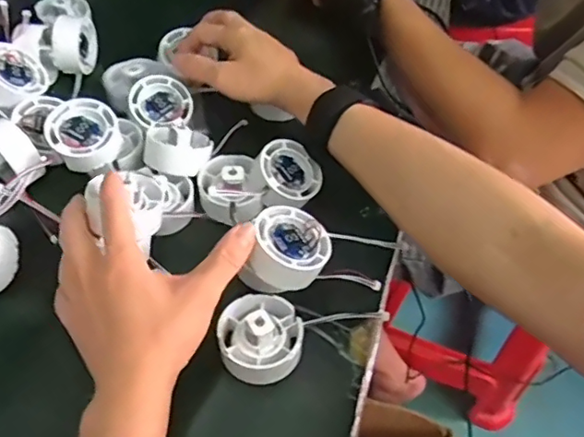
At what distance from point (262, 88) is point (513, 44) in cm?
59.7

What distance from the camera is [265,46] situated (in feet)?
1.503

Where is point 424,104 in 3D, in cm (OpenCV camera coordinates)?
(12.2, -10.5, 50.5)

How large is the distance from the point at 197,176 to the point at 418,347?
67.5cm

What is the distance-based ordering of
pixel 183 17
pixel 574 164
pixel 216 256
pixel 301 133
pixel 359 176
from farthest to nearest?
pixel 183 17
pixel 301 133
pixel 574 164
pixel 359 176
pixel 216 256

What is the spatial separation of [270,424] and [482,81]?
331 millimetres

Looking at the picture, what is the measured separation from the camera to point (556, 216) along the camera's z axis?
1.073ft

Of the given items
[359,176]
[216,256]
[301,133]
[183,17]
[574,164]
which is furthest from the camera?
[183,17]

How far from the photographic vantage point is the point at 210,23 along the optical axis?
492mm

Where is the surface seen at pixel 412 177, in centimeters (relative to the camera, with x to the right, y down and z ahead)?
(8.2, -2.8, 37.5)

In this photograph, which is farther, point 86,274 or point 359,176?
point 359,176

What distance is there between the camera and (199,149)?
17.56 inches

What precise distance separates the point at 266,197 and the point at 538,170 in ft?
0.786

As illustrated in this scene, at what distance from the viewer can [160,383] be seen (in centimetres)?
29.0

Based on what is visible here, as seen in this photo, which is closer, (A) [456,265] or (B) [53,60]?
(A) [456,265]

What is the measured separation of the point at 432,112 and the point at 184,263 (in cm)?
25.9

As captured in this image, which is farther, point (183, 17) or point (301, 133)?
point (183, 17)

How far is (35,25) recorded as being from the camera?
50.2 centimetres

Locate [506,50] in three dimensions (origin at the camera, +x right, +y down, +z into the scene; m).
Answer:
(0.336, -0.263, 0.860)

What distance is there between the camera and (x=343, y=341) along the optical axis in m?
0.374

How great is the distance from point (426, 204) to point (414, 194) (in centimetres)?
1.2

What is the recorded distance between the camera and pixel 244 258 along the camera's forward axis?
0.338m

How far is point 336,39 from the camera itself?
1.855 feet
